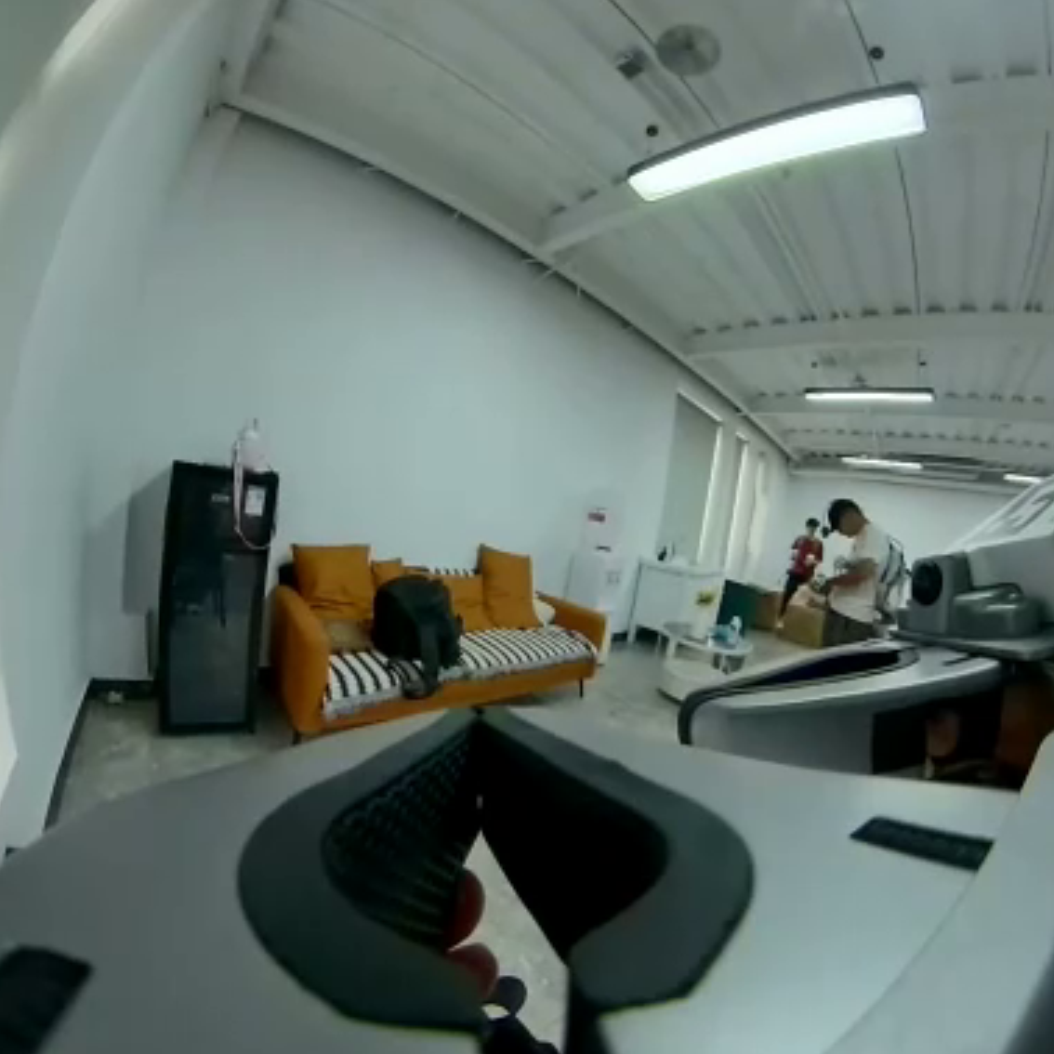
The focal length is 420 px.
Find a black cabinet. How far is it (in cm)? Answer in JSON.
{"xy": [210, 589], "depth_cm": 133.2}
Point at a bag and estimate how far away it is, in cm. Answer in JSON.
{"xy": [414, 620], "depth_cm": 155.9}
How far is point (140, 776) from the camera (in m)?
1.016
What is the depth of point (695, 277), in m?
2.480
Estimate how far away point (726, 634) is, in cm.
233.2
